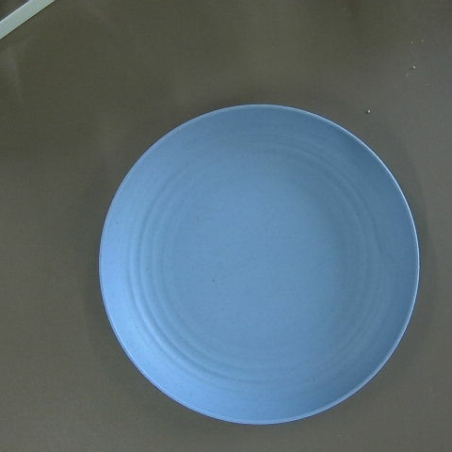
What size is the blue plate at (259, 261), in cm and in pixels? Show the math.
Actual size ≈ 23.3 cm
Edges: (259, 104), (259, 423)
Apparent size = 423 - 104 = 319 px
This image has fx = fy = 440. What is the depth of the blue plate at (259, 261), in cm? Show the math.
Distance = focal length · actual size / apparent size = 440 · 23.3 / 319 = 32.1 cm
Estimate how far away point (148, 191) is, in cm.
31.8
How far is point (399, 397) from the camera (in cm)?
33.6
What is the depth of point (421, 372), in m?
0.336
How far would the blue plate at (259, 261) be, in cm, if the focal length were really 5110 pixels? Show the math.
Distance = focal length · actual size / apparent size = 5110 · 23.3 / 319 = 373.2 cm
